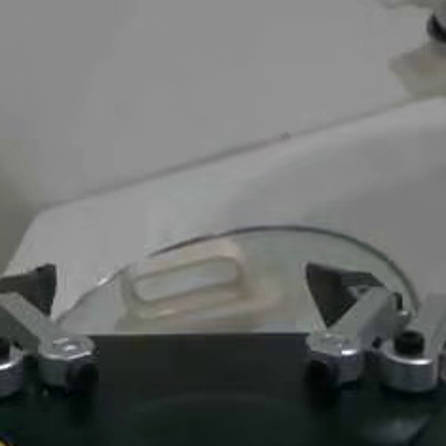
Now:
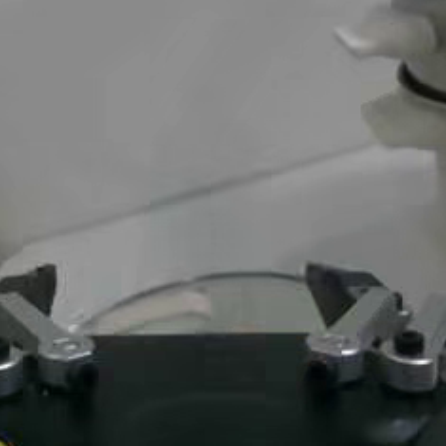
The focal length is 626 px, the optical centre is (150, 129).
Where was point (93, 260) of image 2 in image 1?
[122, 218]
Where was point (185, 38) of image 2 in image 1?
[212, 0]
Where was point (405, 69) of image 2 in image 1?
[434, 20]
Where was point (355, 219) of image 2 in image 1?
[382, 176]
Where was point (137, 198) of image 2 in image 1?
[164, 159]
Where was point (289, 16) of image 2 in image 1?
out of view
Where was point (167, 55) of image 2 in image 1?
[195, 17]
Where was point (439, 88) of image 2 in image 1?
out of view
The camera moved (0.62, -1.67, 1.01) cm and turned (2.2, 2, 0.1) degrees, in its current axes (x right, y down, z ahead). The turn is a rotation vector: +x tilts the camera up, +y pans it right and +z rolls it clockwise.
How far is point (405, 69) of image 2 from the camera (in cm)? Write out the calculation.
Same point in image 1: (434, 20)
Lens distortion: small
Corrected for the turn = (434, 20) rotated by (-2.2, -2, -0.1) degrees = (406, 46)
Shift in y = 46 - 69 = -23 px
Pixels from centre = 46 - 129 = -83 px
Depth = (focal length * move down - pixels from centre * move ahead) / shift = (626 * (-1.67) - (-83) * 1.01) / (-23) = (-1045.42 - (-83.83)) / (-23) = -961.59 / (-23) = 41.8 cm
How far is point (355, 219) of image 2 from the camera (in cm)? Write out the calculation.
Same point in image 1: (382, 176)
Lens distortion: small
Corrected for the turn = (382, 176) rotated by (-2.2, -2, -0.1) degrees = (358, 199)
Shift in y = 199 - 219 = -20 px
Pixels from centre = 199 - 129 = 70 px
Depth = (focal length * move down - pixels from centre * move ahead) / shift = (626 * (-1.67) - 70 * 1.01) / (-20) = (-1045.42 - 70.7) / (-20) = -1116.12 / (-20) = 55.8 cm
